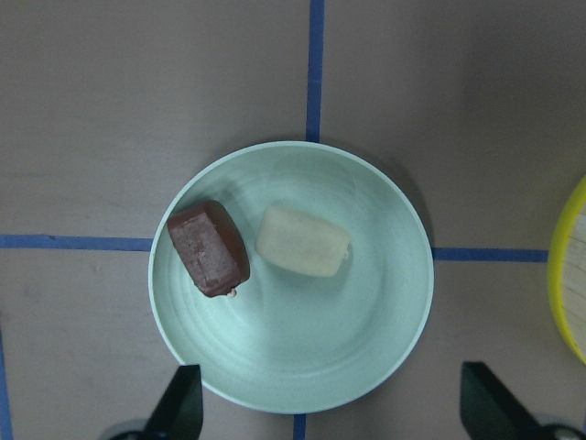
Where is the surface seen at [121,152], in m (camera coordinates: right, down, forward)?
(-0.125, -0.047, 0.301)

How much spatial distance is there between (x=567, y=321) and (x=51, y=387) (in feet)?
1.292

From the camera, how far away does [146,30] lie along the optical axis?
0.285 meters

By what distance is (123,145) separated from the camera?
0.300 meters

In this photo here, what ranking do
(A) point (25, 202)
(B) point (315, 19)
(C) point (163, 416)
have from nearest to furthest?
(C) point (163, 416) < (B) point (315, 19) < (A) point (25, 202)

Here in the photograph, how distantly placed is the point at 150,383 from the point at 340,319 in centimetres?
15.9

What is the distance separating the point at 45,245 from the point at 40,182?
0.046 m

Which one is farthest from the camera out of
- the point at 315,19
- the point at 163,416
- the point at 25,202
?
the point at 25,202

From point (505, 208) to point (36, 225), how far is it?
1.132 ft

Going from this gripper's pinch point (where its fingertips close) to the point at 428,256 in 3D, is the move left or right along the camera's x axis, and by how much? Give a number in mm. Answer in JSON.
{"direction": "right", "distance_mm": 78}

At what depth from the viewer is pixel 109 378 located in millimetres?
335

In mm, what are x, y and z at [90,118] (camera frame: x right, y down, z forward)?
(-145, -70, 296)

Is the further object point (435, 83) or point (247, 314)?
point (247, 314)

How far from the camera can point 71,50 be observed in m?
0.287

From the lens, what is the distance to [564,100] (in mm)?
295

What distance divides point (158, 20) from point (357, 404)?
0.321 m

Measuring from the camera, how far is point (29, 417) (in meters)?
0.342

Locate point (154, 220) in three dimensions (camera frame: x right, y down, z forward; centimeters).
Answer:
(-10.5, 0.1, 31.1)

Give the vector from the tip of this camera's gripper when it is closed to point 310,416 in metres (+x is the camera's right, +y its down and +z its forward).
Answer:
(-0.001, 0.101, 0.182)

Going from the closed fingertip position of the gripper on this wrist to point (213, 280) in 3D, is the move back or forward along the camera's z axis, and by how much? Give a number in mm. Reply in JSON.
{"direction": "forward", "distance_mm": 114}

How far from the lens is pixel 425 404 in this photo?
1.117 ft

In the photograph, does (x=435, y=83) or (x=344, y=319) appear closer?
(x=435, y=83)

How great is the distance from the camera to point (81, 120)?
11.67 inches

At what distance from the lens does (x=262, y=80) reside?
292mm

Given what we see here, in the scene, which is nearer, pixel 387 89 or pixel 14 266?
pixel 387 89

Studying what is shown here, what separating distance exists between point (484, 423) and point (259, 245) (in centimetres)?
20.6

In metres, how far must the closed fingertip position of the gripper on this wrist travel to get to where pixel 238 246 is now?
0.141
